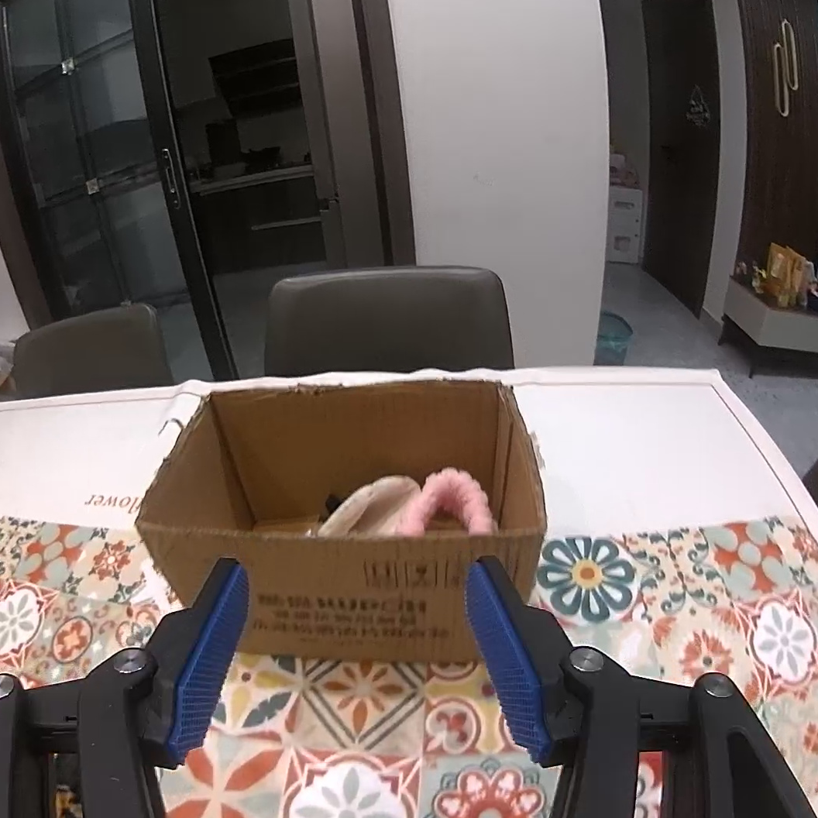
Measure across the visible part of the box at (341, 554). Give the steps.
Actual span ≈ 19.7 cm
Endpoints: (341, 386), (341, 658)
Span in the image = 658 − 386 = 272 px
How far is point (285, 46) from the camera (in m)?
2.423
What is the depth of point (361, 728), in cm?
28.8
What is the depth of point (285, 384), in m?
0.660
